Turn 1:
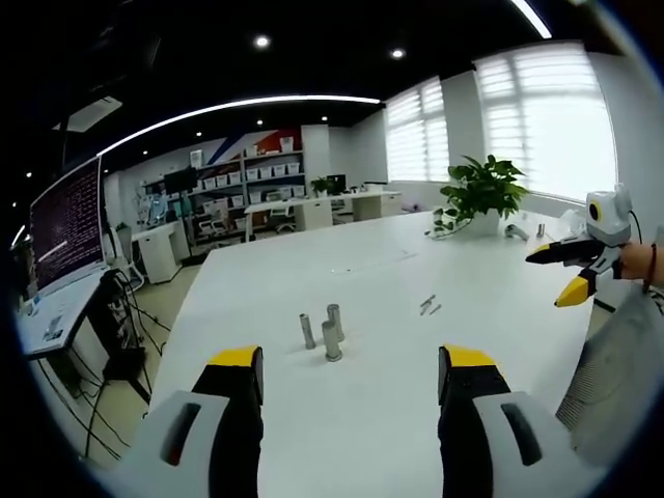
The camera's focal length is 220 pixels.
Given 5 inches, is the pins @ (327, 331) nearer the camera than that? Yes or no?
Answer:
no
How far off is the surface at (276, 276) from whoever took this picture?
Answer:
about 24.1 inches
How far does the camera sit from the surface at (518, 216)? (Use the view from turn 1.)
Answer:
about 48.5 inches
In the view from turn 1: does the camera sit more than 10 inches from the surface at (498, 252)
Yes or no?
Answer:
yes
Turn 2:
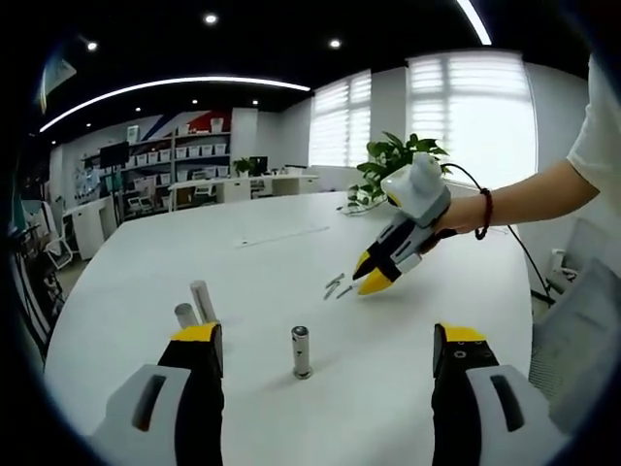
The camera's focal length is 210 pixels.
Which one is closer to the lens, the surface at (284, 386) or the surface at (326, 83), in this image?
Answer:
the surface at (284, 386)
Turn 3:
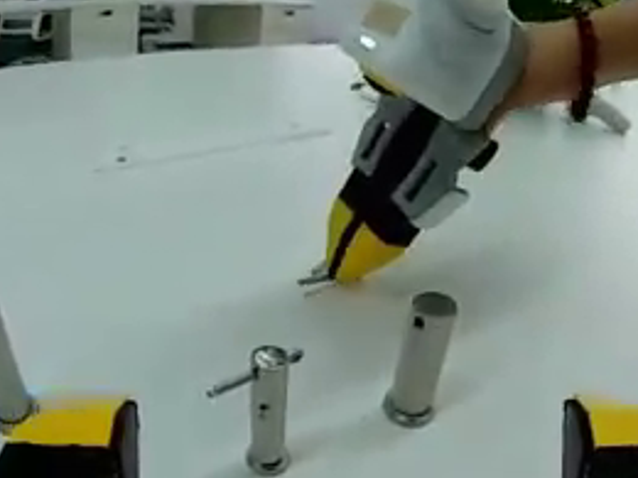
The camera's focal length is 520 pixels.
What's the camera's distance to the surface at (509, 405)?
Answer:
about 9.7 inches
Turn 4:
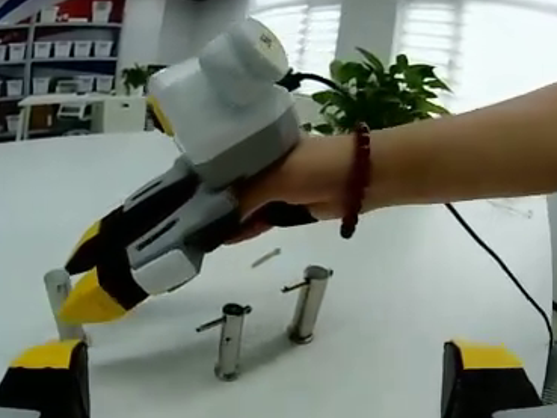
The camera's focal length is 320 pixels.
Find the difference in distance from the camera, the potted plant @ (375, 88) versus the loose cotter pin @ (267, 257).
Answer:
about 17.4 inches
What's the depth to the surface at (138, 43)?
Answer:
about 173.3 inches
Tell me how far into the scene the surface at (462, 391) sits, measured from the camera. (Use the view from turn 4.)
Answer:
about 2.7 inches
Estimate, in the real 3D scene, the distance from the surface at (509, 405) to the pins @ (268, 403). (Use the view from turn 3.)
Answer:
about 5.2 inches
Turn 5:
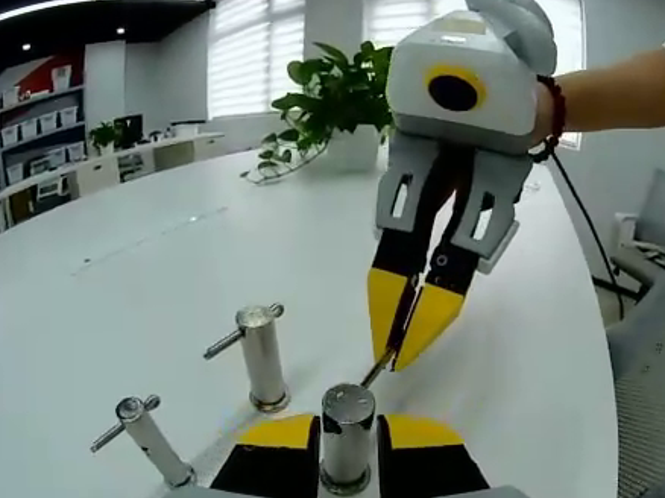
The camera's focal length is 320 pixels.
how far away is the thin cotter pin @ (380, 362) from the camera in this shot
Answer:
about 5.8 inches
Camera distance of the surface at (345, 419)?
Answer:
about 3.9 inches
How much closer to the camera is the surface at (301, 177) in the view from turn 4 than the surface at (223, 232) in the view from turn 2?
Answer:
14.5 inches
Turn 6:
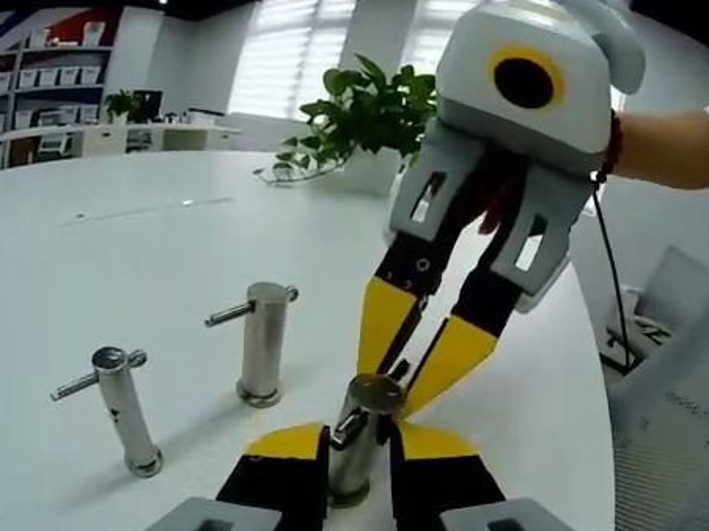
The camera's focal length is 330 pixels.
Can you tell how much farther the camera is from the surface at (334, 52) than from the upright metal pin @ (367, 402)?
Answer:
about 106.4 inches
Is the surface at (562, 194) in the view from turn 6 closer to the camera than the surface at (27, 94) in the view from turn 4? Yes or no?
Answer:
yes
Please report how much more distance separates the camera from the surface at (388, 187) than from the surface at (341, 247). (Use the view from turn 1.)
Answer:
about 138.4 inches
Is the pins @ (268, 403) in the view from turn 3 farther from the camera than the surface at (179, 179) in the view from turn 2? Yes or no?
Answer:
no
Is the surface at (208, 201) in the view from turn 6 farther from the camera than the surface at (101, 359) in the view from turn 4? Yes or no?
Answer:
yes
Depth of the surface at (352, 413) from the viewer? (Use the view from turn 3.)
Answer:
about 9.4 inches
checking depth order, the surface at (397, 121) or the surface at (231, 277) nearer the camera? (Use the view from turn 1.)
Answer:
the surface at (231, 277)
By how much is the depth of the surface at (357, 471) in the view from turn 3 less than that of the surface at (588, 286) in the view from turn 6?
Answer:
65.1 inches
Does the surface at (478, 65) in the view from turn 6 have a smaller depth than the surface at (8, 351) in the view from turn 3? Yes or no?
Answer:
yes
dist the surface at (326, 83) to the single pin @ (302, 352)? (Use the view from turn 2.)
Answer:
about 181.9 inches
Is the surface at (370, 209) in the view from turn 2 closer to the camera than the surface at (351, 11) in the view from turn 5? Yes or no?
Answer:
yes
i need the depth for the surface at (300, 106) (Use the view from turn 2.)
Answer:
about 167.9 inches
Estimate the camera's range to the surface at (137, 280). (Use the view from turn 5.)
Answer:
about 12.3 inches
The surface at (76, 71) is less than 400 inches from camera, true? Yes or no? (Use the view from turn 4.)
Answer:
yes
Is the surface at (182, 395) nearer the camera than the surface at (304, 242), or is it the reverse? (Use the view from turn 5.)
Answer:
the surface at (182, 395)
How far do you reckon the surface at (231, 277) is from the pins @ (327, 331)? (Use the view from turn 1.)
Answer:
about 18.7 inches
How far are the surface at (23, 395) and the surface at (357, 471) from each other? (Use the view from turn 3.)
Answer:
about 5.9 inches
